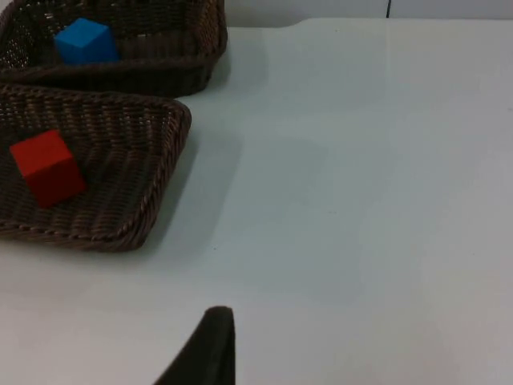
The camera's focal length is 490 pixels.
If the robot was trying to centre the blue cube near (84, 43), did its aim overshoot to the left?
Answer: no
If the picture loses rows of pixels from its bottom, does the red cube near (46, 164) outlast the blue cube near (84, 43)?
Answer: no
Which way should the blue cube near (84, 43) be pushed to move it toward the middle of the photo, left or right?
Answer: right
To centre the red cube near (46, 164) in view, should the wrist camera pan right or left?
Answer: left
